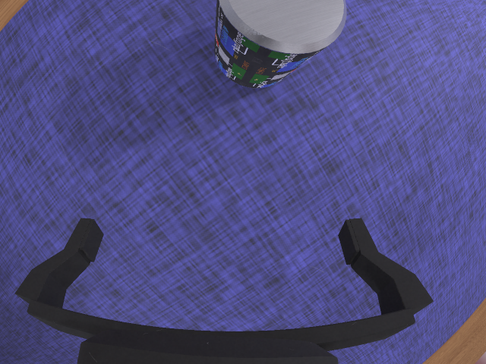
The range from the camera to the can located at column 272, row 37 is 10.8 centimetres.
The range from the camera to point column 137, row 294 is 24.1 centimetres.
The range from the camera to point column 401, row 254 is 27.7 centimetres.
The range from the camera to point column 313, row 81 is 22.2 centimetres.
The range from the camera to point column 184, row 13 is 19.5 centimetres.
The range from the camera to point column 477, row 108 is 25.7 centimetres.
